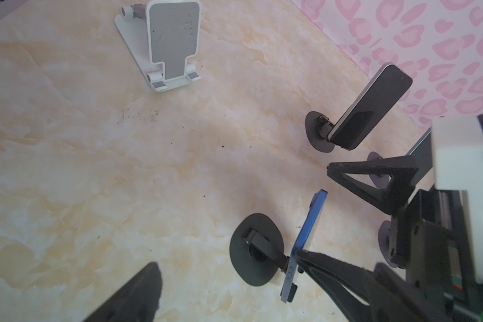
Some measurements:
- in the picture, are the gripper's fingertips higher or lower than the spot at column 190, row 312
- In the picture, the gripper's fingertips appear higher than the spot at column 190, row 312.
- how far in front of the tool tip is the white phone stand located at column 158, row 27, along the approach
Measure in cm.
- Something like 20.9 cm.
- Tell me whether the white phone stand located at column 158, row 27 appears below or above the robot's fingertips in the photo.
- In the photo, the white phone stand located at column 158, row 27 is above the robot's fingertips.
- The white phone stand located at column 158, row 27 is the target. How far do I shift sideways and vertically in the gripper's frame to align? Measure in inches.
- Move 4.3 in to the left and 3.5 in up.
